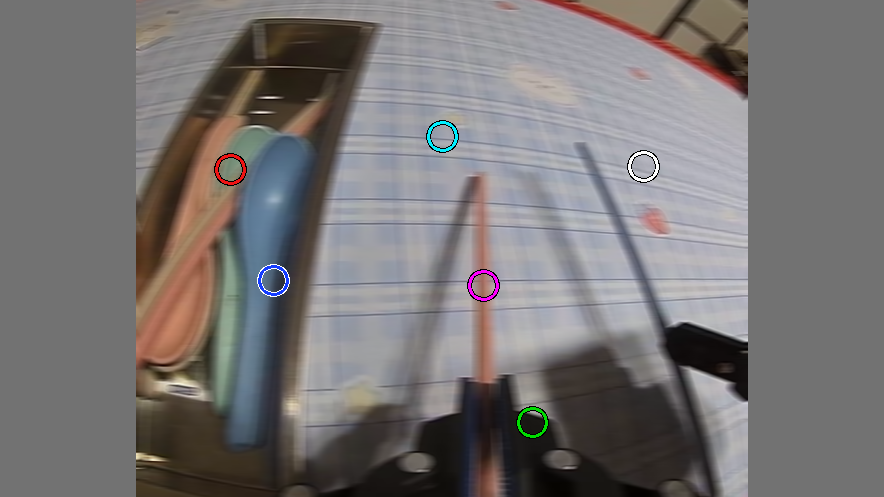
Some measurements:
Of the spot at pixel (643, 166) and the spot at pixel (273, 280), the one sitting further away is the spot at pixel (643, 166).
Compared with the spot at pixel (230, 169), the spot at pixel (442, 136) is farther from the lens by 7.4 centimeters.
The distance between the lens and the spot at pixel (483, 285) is 15.0 centimeters.
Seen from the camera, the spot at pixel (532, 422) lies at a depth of 9.0 centimeters.
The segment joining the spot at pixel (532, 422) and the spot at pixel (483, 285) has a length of 6.8 centimeters.
